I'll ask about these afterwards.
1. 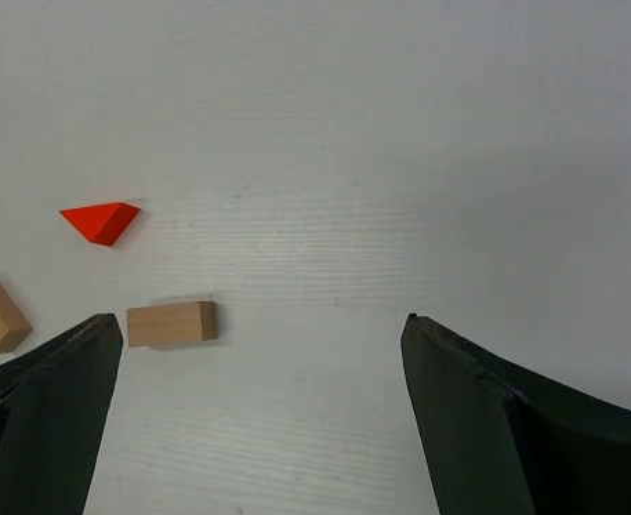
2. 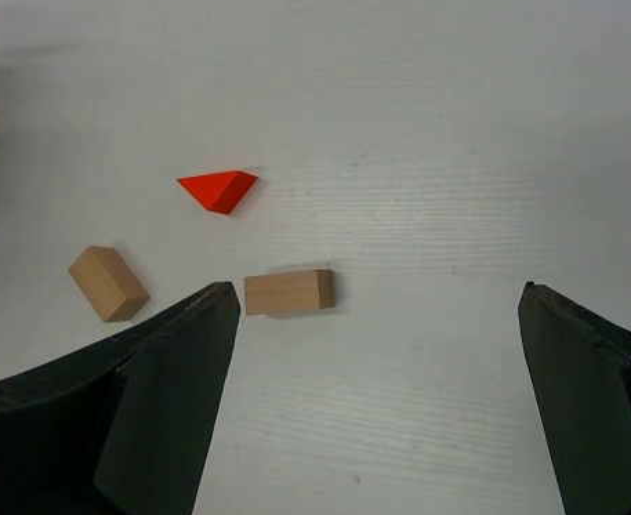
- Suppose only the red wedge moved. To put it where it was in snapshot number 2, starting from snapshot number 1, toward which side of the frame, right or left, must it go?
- right
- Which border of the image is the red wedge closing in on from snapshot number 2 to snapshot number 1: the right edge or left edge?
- left edge
